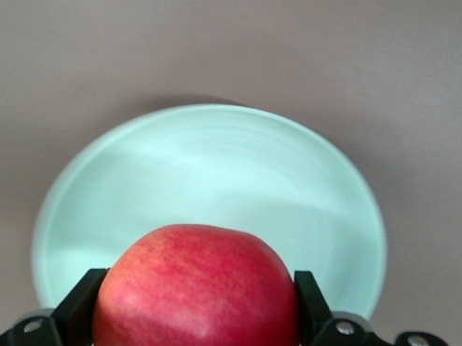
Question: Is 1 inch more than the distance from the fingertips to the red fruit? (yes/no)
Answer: no

